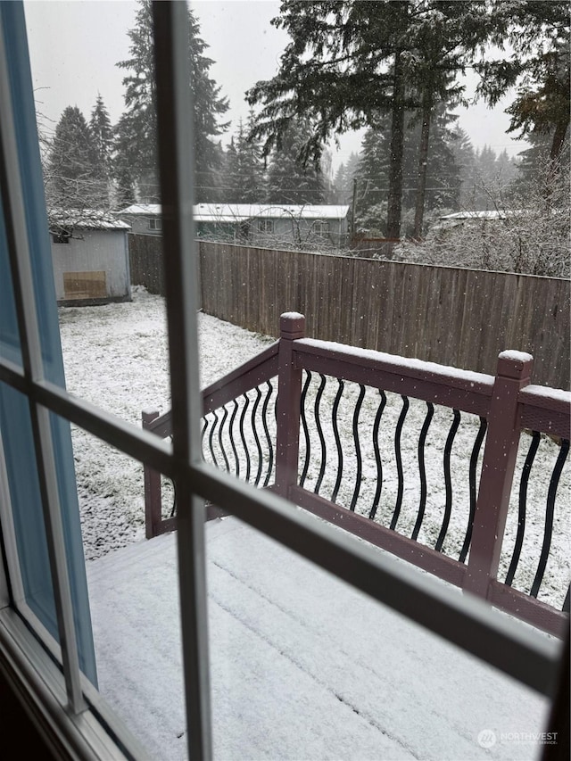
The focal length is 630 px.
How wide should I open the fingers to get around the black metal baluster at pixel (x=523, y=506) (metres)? 0.02 m
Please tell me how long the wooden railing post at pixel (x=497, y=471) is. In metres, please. 1.01 m
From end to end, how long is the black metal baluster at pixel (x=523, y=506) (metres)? 0.65 m
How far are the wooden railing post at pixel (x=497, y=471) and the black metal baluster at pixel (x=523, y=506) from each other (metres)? 0.21 m
